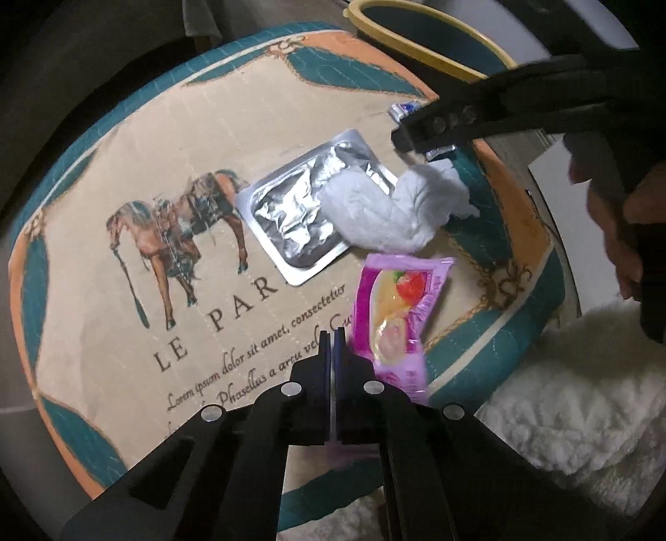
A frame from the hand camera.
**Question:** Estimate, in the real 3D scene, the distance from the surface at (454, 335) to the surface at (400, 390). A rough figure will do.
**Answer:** That's roughly 8 centimetres.

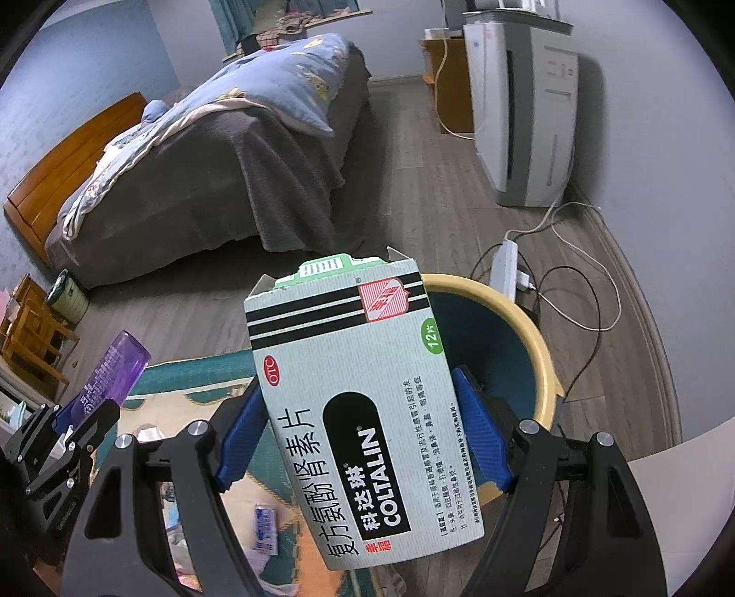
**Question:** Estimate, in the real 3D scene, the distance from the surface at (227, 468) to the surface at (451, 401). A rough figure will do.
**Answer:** That's roughly 8 centimetres.

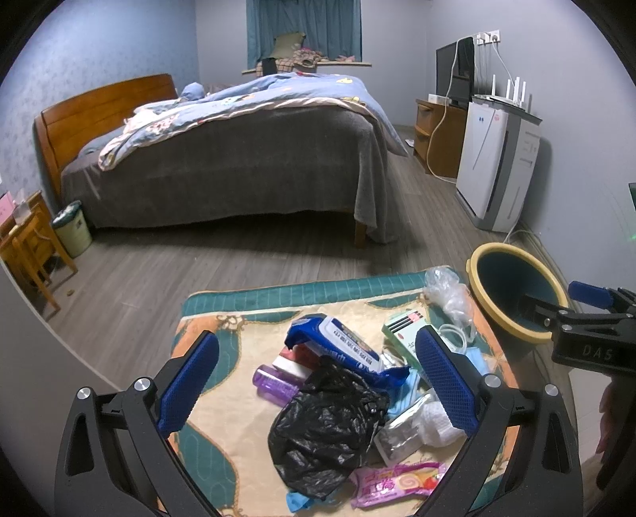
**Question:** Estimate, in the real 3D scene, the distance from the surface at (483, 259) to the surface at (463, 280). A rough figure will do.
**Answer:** That's roughly 9 centimetres.

